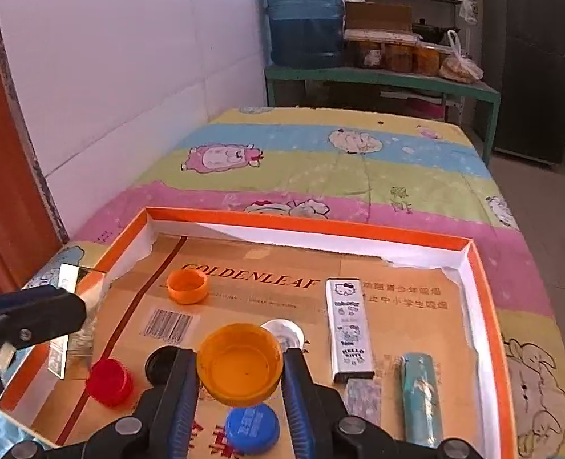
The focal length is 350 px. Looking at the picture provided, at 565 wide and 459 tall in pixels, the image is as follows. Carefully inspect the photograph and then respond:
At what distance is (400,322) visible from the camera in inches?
9.31

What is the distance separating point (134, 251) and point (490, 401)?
0.307m

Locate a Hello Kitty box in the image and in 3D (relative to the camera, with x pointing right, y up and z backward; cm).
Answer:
[348, 329], at (4.4, -6.3, -21.6)

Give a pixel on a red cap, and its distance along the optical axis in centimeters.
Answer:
(110, 382), 18.5 centimeters

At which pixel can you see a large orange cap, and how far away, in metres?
(241, 363), 0.114 metres

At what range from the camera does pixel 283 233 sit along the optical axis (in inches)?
11.97

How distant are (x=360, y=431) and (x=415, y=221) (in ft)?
1.005

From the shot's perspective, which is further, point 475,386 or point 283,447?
point 475,386

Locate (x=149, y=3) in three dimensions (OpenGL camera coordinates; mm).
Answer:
(-194, 365, -441)

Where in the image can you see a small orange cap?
(187, 285)

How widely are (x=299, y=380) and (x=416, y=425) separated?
118 millimetres

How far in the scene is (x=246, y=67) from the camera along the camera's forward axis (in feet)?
3.023

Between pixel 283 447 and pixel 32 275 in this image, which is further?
pixel 32 275

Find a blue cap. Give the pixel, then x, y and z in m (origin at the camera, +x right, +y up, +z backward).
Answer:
(251, 429), at (-0.014, -0.105, -0.163)

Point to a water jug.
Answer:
[306,15]

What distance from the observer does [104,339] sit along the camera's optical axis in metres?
0.220

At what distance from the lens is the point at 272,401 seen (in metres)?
0.190

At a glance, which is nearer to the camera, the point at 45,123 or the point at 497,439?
the point at 497,439

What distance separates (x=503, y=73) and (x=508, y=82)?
0.203 feet

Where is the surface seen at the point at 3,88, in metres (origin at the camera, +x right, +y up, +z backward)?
(-0.257, 0.146, -0.235)

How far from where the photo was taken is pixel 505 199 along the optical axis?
1.446 meters

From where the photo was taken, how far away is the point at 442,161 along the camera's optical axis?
0.478 meters

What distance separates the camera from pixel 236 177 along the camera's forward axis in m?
0.435
